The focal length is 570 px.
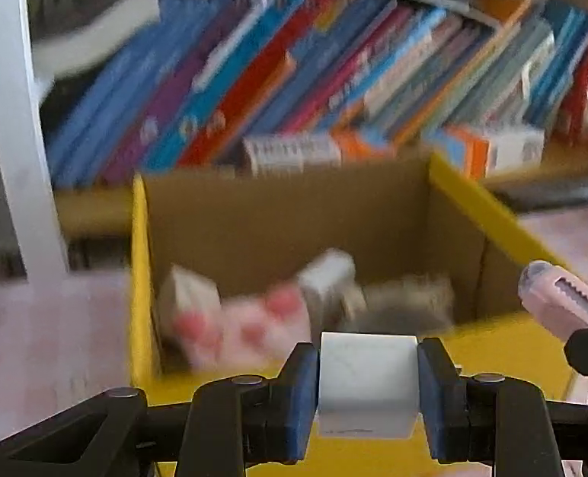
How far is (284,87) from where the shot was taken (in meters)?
0.561

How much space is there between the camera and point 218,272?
0.455m

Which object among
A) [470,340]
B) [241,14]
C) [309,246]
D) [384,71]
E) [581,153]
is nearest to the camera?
[470,340]

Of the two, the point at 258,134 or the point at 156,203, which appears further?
the point at 258,134

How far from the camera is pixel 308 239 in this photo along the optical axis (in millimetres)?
459

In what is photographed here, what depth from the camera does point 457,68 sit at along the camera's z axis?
592 millimetres

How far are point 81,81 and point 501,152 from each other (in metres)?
0.454

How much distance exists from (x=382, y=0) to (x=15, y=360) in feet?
1.571

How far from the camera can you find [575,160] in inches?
25.35

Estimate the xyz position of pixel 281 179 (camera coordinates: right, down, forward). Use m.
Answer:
(-0.010, -0.044, 0.427)

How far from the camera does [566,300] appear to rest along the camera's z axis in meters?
0.204

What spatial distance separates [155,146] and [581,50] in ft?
1.717

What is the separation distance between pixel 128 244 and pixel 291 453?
48.0 cm

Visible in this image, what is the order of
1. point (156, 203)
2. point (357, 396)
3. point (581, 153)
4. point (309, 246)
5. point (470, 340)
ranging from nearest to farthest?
1. point (357, 396)
2. point (470, 340)
3. point (156, 203)
4. point (309, 246)
5. point (581, 153)

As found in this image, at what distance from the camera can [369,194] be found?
0.450 m

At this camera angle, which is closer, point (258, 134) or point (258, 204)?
point (258, 204)

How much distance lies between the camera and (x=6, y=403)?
361mm

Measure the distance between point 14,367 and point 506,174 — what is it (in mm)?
528

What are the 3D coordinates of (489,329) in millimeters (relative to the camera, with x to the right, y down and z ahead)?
(91, 43, 254)

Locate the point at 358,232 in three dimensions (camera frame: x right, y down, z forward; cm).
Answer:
(5.3, -0.5, 46.6)

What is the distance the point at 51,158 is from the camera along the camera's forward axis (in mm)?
538

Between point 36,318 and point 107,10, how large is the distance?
26.7cm

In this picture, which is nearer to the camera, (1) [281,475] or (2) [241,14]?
(1) [281,475]
